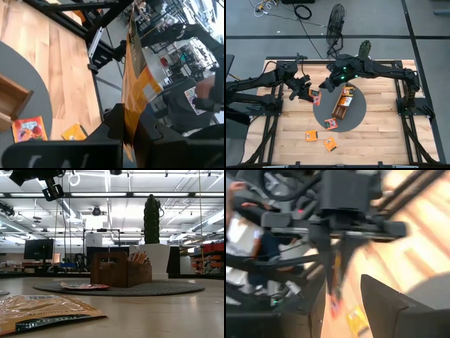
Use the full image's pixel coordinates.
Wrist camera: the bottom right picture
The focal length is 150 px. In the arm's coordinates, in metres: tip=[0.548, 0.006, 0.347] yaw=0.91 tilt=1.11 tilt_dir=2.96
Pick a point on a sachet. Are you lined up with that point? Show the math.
Sachet: pixel (334, 279)
Going straight down, the gripper lands at: (444, 326)
Error right in the picture ≈ -0.051 m
Error up in the picture ≈ 0.029 m
Picture right, in the arm's axes = (cos(yaw), sin(yaw)) = (cos(0.91), sin(0.91)) = (0.614, 0.790)
Picture up, in the arm's axes = (-sin(yaw), cos(yaw)) = (-0.790, 0.614)
Move = error right × picture right + error up × picture up = -0.051 × (0.614, 0.790) + 0.029 × (-0.790, 0.614) = (-0.054, -0.022) m
New position = tip + move = (0.548, 0.006) + (-0.054, -0.022) = (0.494, -0.016) m
Distance to move = √((-0.054)² + (-0.022)²) = 0.058 m
Lined up (within 0.02 m)? 0.058 ≥ 0.02, so no
